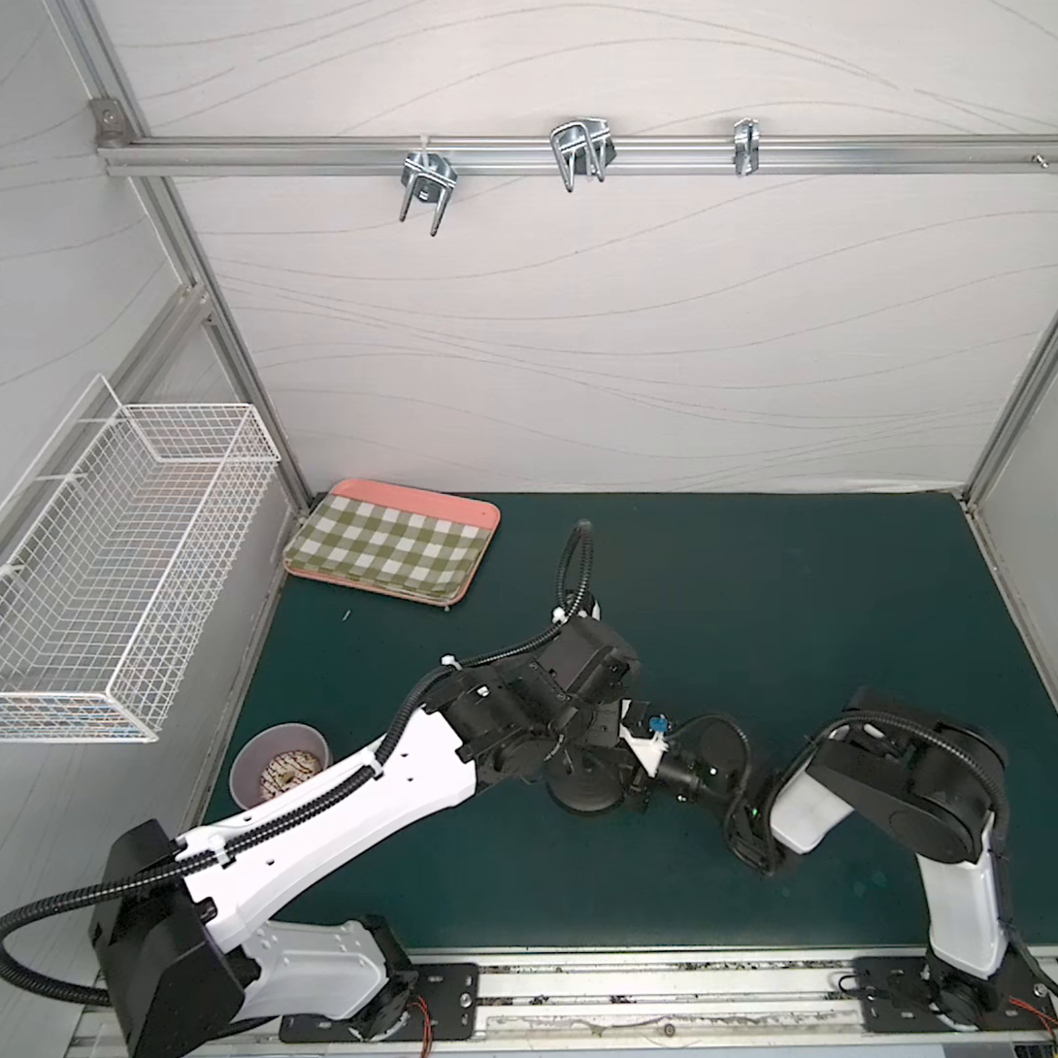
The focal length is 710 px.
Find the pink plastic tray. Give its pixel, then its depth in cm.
(391, 497), 123.2 cm
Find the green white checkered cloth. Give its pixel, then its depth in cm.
(369, 545), 116.2 cm
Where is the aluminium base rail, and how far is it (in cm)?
(526, 1001), 76.7 cm
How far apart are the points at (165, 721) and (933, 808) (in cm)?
63.1
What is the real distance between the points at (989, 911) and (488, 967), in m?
0.52
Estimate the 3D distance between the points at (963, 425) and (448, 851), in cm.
101.4
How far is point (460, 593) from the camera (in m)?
1.10
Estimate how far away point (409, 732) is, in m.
0.50
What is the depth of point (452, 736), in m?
0.50
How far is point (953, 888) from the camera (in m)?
0.58
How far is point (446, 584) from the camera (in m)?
1.10
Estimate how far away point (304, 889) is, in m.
0.46
